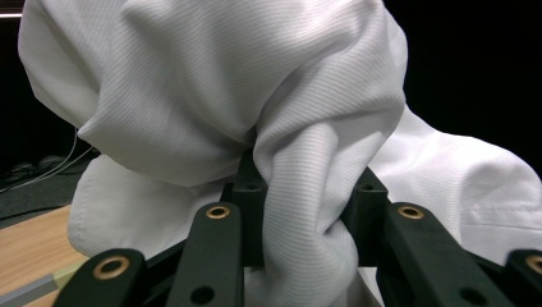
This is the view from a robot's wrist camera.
- The surface at (19, 169) and the surface at (201, 220): which one is nearer to the camera?
- the surface at (201, 220)
- Estimate depth: the white shirt @ (256, 115). Roughly is fine.
- 0.08m
- depth of the surface at (76, 267)
Roughly is fine.
- 0.27m
- Which is nearer to us in this shot, the surface at (13, 170) or the surface at (274, 104)?
- the surface at (274, 104)
